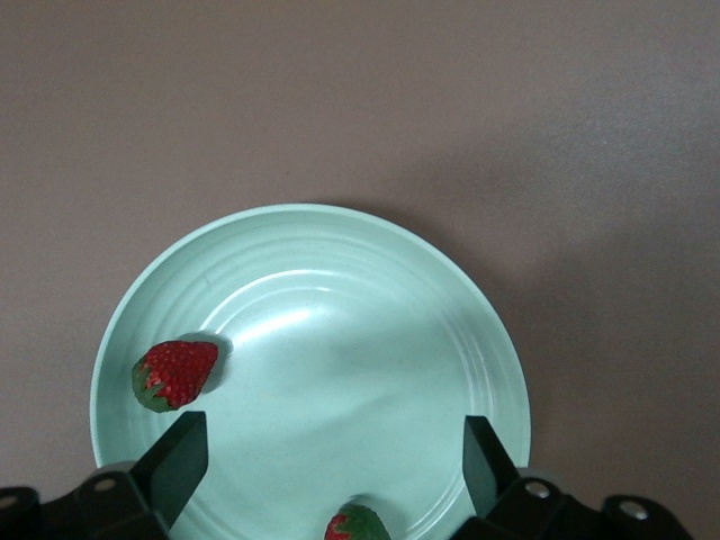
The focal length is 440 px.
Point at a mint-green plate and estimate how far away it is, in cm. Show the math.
Location: (368, 345)
Opposite edges: (95, 372), (521, 372)
Apparent size = 521 - 95 = 426 px
True size ≈ 19.0 cm
Distance from the camera = focal length * true size / apparent size = 440 * 19.0 / 426 = 19.6 cm
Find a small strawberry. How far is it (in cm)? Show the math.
Location: (171, 374)
Opposite edges: (174, 341), (174, 408)
Apparent size = 408 - 341 = 67 px
True size ≈ 3.0 cm
Distance from the camera = focal length * true size / apparent size = 440 * 3.0 / 67 = 19.7 cm
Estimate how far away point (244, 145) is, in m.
0.213
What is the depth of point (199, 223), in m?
0.218
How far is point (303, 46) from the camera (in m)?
0.207
